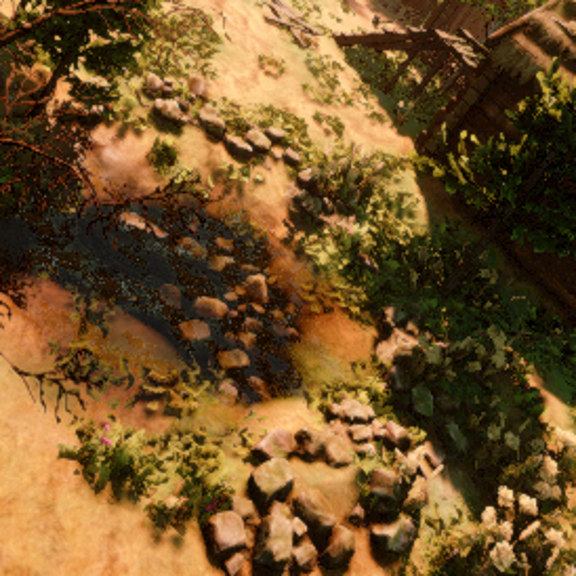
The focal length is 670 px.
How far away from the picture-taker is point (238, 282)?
11936 millimetres

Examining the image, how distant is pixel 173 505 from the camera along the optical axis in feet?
25.4

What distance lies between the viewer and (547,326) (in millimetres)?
13715

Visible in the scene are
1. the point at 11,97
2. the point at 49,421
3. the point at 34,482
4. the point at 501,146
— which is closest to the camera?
the point at 34,482

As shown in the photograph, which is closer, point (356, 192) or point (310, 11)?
point (356, 192)

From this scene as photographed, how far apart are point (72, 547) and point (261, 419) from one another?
309 cm

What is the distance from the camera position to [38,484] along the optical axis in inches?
291

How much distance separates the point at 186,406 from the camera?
30.5ft

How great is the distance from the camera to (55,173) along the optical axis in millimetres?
10790

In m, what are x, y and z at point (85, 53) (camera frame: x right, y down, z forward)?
(-2.98, -3.52, 9.74)

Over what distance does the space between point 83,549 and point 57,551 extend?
0.77 ft

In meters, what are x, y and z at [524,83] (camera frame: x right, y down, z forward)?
(5.05, -4.39, 13.37)

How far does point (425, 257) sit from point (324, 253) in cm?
194

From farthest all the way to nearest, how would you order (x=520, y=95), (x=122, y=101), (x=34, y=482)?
(x=520, y=95) > (x=122, y=101) > (x=34, y=482)

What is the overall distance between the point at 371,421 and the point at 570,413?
14.1 feet

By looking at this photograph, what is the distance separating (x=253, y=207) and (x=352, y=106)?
4.78 metres

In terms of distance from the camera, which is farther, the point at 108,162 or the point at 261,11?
the point at 261,11

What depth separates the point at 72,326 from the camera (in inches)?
371

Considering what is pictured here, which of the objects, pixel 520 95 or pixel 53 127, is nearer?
pixel 53 127

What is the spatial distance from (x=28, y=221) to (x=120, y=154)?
7.45 ft

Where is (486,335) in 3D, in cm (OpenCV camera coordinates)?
(377, 78, 1278)

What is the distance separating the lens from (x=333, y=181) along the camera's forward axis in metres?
13.9

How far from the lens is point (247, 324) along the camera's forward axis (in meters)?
11.1
